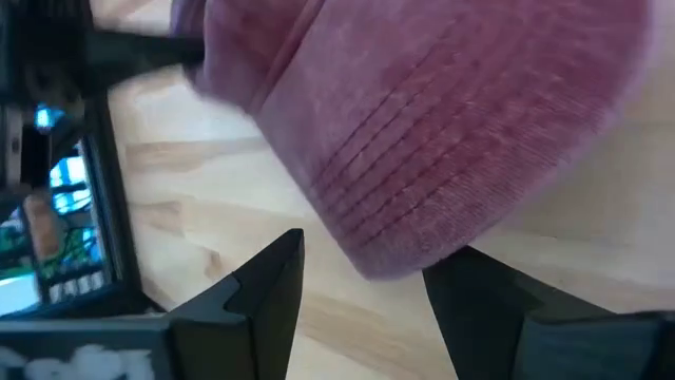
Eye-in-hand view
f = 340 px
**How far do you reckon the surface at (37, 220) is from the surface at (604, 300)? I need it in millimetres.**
About 1502 millimetres

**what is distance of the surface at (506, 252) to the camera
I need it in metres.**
About 0.122 metres

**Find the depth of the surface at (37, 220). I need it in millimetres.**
About 1144 millimetres

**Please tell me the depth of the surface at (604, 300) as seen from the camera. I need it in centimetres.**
About 10.5 centimetres

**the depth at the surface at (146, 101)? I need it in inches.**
About 12.4 inches

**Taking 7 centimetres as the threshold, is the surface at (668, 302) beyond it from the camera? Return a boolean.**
True

